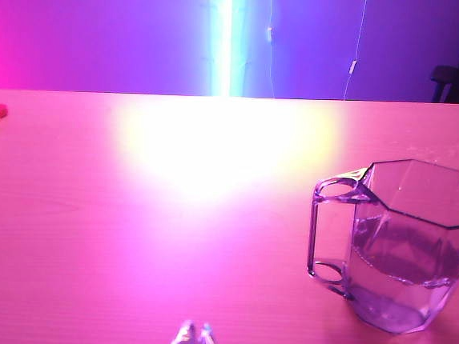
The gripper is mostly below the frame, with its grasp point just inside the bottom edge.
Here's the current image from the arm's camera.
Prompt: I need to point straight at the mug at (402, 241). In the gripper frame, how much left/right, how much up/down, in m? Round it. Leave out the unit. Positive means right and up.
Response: [0.11, -0.05]

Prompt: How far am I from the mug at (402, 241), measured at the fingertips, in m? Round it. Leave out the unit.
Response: 0.16

